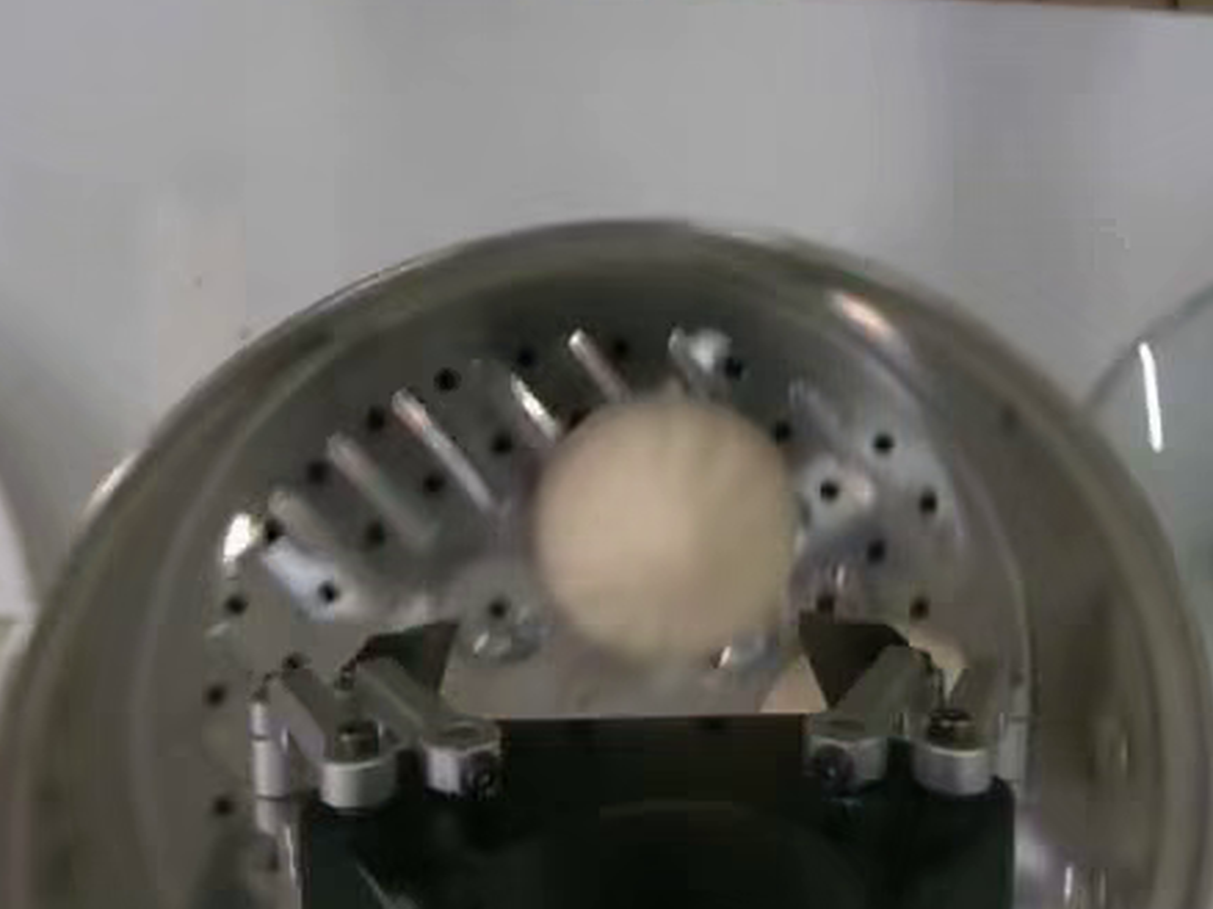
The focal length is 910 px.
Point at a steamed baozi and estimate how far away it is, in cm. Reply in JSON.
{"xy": [664, 526], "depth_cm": 23.4}
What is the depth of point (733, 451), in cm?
24.4
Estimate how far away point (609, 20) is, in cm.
40.4
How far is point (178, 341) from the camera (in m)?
0.398
